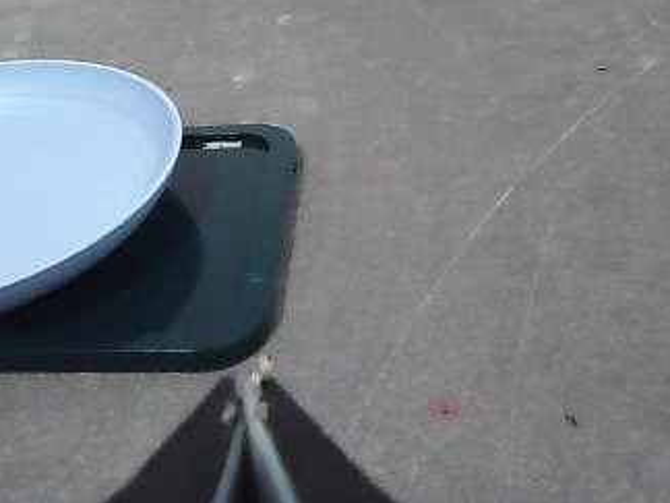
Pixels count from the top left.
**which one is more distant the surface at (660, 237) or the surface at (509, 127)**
surface at (509, 127)

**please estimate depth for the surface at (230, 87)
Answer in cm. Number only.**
49.7

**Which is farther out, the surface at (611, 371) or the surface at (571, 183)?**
surface at (571, 183)

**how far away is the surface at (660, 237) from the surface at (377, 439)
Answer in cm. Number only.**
15.0

